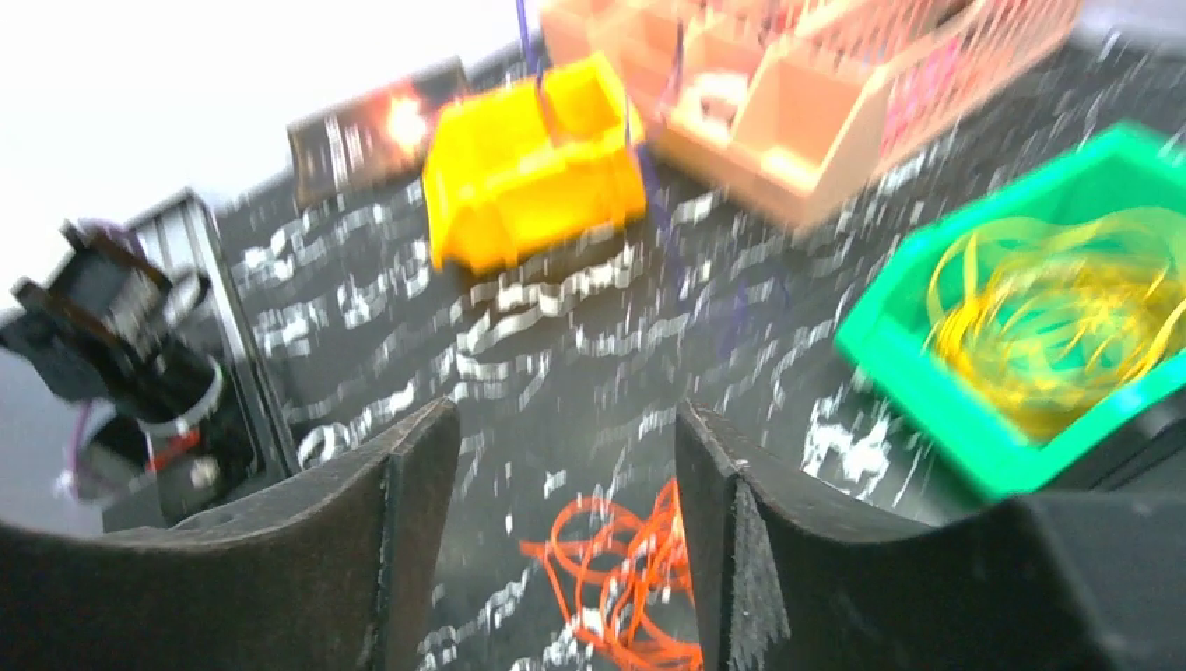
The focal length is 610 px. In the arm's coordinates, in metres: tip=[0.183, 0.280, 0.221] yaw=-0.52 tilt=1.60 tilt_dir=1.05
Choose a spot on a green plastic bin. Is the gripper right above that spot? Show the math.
Green plastic bin: at (1122, 174)
Spot straight below the gripper: (667, 640)
Gap right in the picture ≈ 0.273 m
Gap up in the picture ≈ 0.191 m
Picture right, in the arm's axes = (cos(yaw), sin(yaw)) = (cos(-0.52), sin(-0.52)) = (0.868, -0.497)
Picture up, in the arm's axes = (-sin(yaw), cos(yaw)) = (0.497, 0.868)
Move = gap right * picture right + gap up * picture up = 0.273 * (0.868, -0.497) + 0.191 * (0.497, 0.868) = (0.332, 0.030) m
Target = tip + move = (0.183, 0.280) + (0.332, 0.030) = (0.515, 0.310) m
Distance to move = sqrt(0.332^2 + 0.030^2) = 0.333 m
Lined up (within 0.02 m)? 0.333 >= 0.02, so no
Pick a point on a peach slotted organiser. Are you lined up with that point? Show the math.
Peach slotted organiser: at (821, 83)
Spot straight below the gripper: (667, 640)
Gap right in the picture ≈ 0.149 m
Gap up in the picture ≈ 0.321 m
Picture right, in the arm's axes = (cos(yaw), sin(yaw)) = (cos(-0.52), sin(-0.52)) = (0.868, -0.497)
Picture up, in the arm's axes = (-sin(yaw), cos(yaw)) = (0.497, 0.868)
Move = gap right * picture right + gap up * picture up = 0.149 * (0.868, -0.497) + 0.321 * (0.497, 0.868) = (0.289, 0.205) m
Target = tip + move = (0.183, 0.280) + (0.289, 0.205) = (0.472, 0.485) m
Distance to move = sqrt(0.289^2 + 0.205^2) = 0.354 m
Lined up (within 0.02 m)? 0.354 >= 0.02, so no
